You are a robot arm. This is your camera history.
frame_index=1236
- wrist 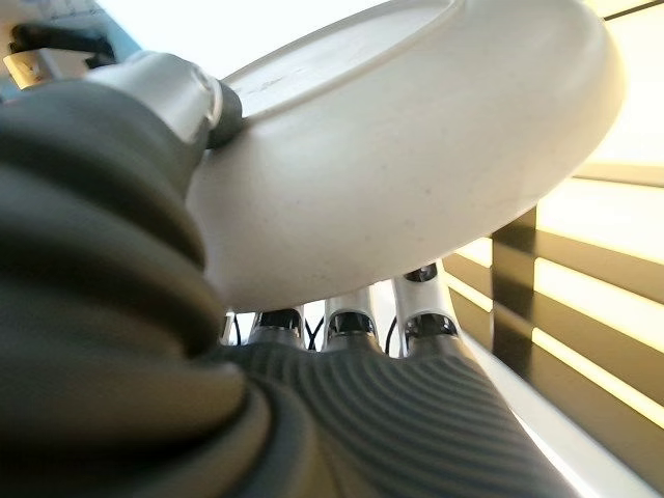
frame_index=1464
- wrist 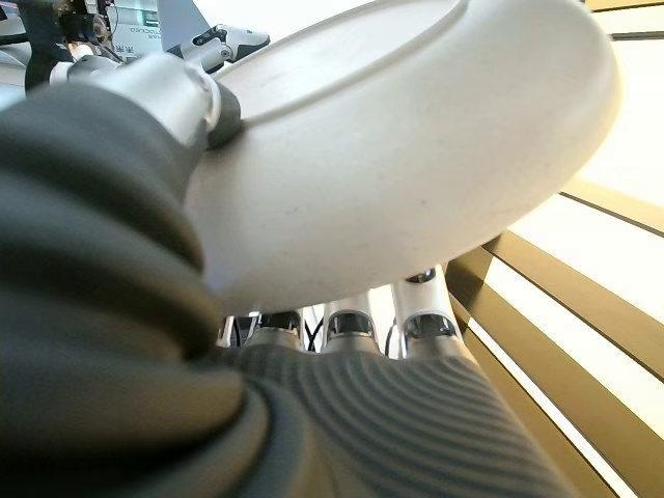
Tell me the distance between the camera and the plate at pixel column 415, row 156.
Depth: 3.0 inches.

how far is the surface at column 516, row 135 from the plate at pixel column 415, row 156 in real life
About 1.0 inches apart.

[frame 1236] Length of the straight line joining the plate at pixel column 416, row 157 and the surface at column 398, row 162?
Around 0.2 inches, point to point.

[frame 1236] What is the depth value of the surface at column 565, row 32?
The camera is 3.0 inches from the surface at column 565, row 32.

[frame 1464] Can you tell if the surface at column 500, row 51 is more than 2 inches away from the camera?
Yes

